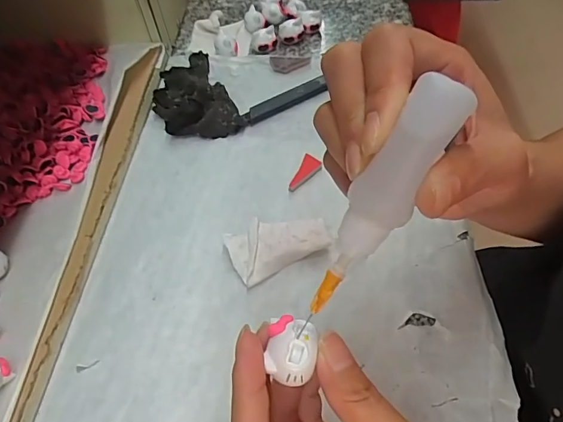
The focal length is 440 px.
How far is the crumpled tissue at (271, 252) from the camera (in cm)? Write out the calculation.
Opposite edges: (233, 266), (322, 219)
True size ≈ 6.7 cm
Size in the image = √((322 − 233)² + (266 − 219)²) = 101 px
Depth = focal length × true size / size in the image = 440 × 6.7 / 101 = 29.2 cm
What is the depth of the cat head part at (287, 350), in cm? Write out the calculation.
Opposite edges: (291, 315), (291, 387)
True size ≈ 2.8 cm
Size in the image = 387 − 315 = 72 px
Depth = focal length × true size / size in the image = 440 × 2.8 / 72 = 17.1 cm
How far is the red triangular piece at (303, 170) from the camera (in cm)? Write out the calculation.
Opposite edges: (311, 154), (291, 191)
True size ≈ 3.2 cm
Size in the image = √((311 − 291)² + (191 − 154)²) = 42 px
Depth = focal length × true size / size in the image = 440 × 3.2 / 42 = 33.5 cm
